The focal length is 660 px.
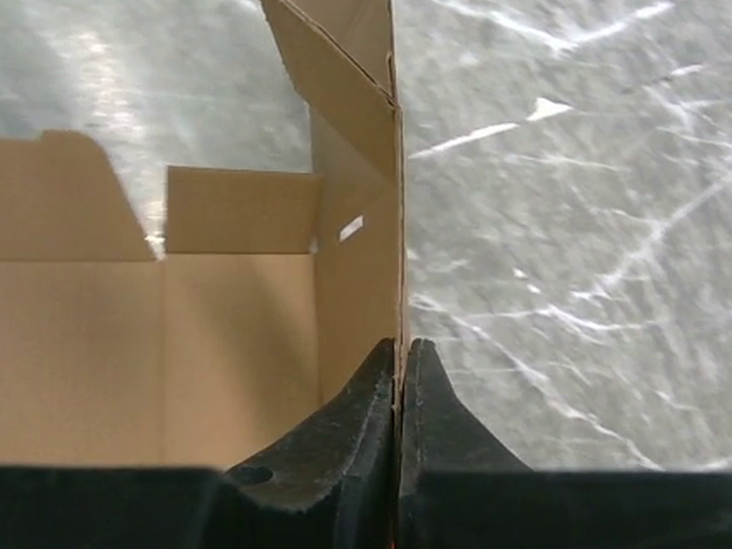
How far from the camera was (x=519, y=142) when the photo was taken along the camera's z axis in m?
0.320

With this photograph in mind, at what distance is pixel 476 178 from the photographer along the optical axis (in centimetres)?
30.8

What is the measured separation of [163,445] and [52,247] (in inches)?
3.17

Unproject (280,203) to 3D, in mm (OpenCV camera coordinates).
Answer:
(-32, -27, 251)

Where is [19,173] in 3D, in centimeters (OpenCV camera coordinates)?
(-12.1, -3.5, 23.9)

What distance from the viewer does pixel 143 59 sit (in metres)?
0.269

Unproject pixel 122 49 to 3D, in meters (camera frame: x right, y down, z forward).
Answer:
(-0.096, -0.089, 0.268)

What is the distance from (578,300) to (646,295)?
0.044 m

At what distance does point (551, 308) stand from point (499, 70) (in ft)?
0.400

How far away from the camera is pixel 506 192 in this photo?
0.312 m

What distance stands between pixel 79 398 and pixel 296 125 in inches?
5.37

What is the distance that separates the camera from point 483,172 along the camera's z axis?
309 mm

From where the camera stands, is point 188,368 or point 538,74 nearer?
point 188,368

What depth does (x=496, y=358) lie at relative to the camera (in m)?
0.293

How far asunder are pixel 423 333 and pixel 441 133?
9.5 centimetres

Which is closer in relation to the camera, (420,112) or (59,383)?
(59,383)

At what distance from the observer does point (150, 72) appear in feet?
0.884

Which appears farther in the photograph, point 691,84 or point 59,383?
point 691,84

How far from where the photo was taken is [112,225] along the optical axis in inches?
9.81

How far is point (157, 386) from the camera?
0.798ft

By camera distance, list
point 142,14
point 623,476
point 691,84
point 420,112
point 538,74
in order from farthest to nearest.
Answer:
point 691,84 → point 538,74 → point 420,112 → point 142,14 → point 623,476

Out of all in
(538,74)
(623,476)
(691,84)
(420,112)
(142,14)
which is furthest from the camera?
(691,84)

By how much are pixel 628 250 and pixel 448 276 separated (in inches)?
4.16
